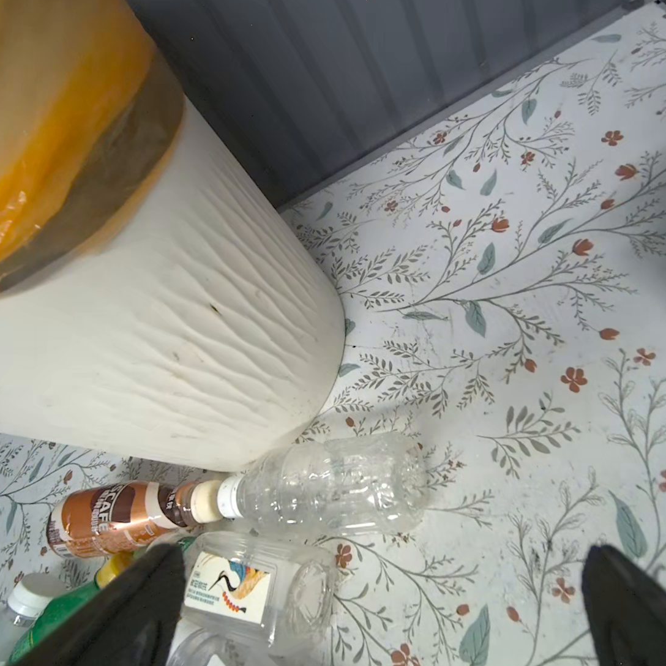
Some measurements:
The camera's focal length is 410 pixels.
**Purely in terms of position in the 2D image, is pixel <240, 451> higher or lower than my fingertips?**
Pixel <240, 451> is higher in the 2D image.

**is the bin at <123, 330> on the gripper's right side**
No

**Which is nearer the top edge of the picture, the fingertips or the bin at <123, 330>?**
The bin at <123, 330> is nearer the top of the picture than the fingertips.

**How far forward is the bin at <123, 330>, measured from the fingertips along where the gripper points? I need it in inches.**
Roughly 5.3 inches ahead of the tips.

